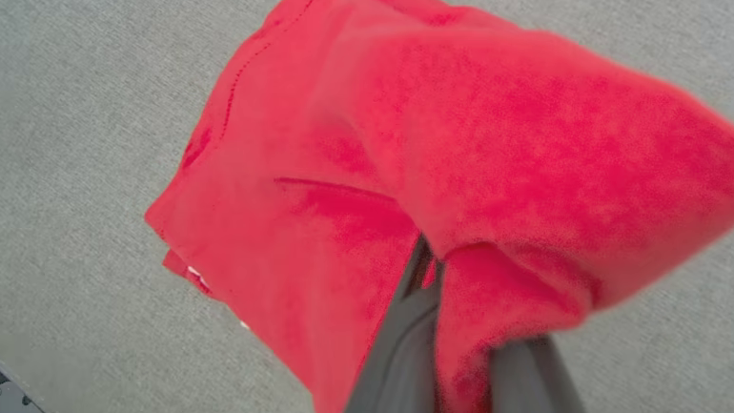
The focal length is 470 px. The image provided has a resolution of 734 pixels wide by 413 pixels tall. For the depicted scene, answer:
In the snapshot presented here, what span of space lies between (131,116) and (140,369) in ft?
0.438

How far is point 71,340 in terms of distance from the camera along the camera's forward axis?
273mm

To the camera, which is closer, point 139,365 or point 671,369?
point 671,369

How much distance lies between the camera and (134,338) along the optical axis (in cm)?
26.1

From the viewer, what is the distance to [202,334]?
0.820 feet

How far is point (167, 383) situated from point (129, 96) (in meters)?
0.155

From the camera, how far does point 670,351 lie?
19.6 cm

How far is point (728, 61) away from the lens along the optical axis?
22.1cm

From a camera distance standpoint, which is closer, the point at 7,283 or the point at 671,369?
the point at 671,369

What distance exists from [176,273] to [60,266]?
71 millimetres

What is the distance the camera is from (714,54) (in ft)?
0.732

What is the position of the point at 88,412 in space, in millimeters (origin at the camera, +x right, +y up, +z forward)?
(-144, -108, 270)

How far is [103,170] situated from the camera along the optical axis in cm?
27.7

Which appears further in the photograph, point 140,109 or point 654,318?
point 140,109

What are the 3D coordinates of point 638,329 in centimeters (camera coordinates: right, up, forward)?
(12.6, -5.8, 20.0)

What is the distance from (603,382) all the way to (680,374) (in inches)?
1.41

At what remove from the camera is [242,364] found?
24.2 centimetres

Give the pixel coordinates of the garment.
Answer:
[381, 147]
